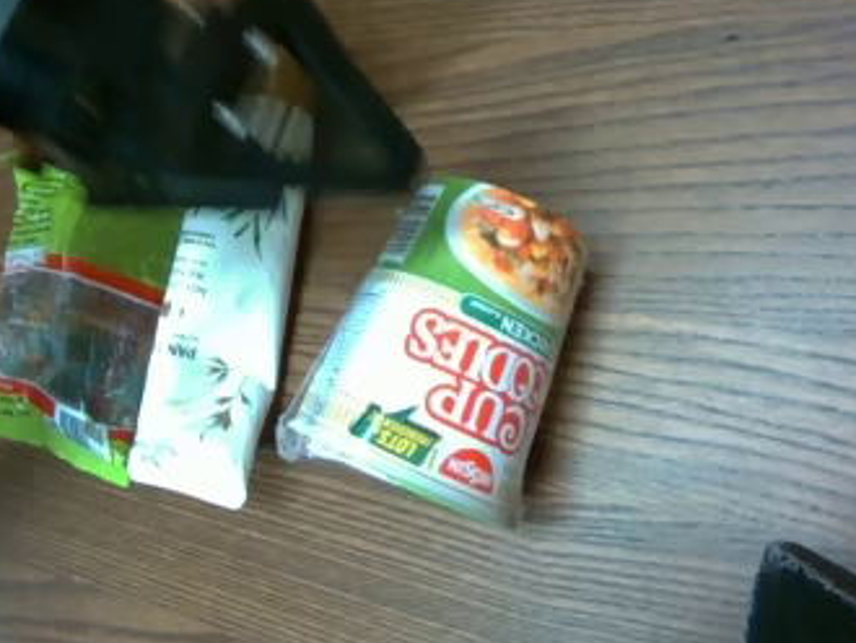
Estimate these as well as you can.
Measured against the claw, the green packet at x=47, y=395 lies left.
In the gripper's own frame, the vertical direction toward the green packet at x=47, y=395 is down.
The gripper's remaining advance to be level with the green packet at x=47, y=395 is 28.8 cm.
